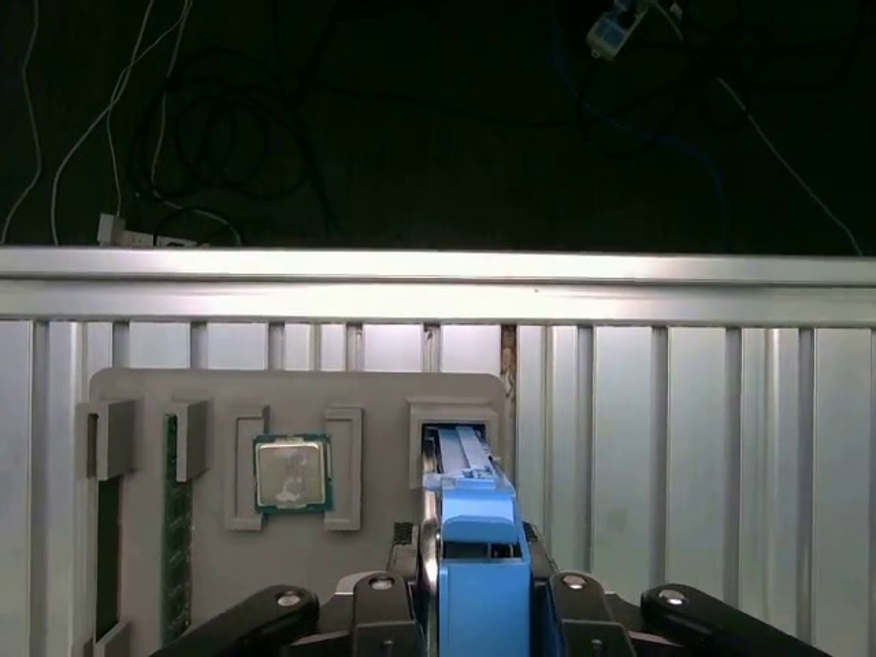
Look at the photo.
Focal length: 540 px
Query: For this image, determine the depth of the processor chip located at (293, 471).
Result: 10 inches
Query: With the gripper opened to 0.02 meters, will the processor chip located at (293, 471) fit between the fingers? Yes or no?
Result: No
